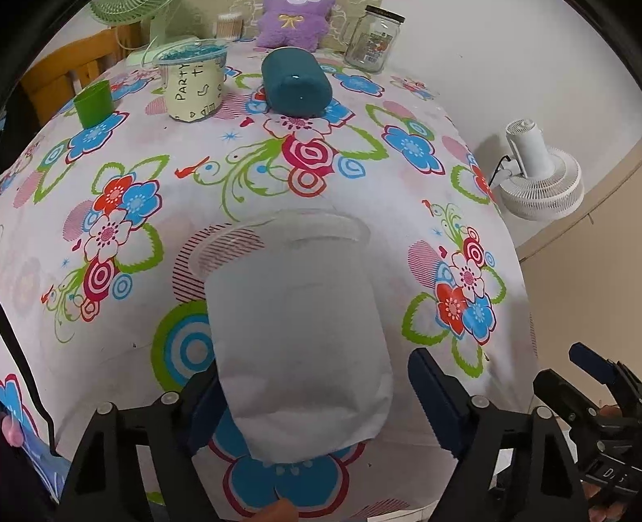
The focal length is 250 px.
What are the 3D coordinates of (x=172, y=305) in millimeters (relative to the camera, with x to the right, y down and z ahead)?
(-82, 23, 120)

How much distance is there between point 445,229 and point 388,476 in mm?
193

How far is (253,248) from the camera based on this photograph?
5.79 inches

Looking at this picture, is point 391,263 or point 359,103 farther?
point 359,103

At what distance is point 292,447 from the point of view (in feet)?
0.249

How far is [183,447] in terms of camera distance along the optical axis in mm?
48

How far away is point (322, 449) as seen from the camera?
0.079m

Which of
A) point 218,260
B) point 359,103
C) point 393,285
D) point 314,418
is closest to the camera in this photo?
point 314,418

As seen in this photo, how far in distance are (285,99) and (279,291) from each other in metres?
0.198

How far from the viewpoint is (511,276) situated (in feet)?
0.657

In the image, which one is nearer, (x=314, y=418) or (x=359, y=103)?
(x=314, y=418)

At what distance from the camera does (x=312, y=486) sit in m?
0.090

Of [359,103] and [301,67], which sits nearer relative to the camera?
[301,67]

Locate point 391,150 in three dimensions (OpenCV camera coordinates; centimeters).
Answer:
(7.2, -11.6, 23.6)

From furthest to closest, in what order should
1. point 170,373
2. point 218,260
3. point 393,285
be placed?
point 393,285
point 218,260
point 170,373

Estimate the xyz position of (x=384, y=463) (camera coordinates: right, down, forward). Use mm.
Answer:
(36, 112, 103)

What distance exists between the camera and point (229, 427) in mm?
98

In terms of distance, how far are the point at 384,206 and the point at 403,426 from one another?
0.517ft

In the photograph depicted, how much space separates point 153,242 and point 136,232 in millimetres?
19

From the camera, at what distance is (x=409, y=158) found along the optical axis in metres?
0.238

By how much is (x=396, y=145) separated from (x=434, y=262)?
145 mm

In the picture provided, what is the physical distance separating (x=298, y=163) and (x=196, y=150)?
0.287 ft

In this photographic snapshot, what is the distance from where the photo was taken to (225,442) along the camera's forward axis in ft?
0.307
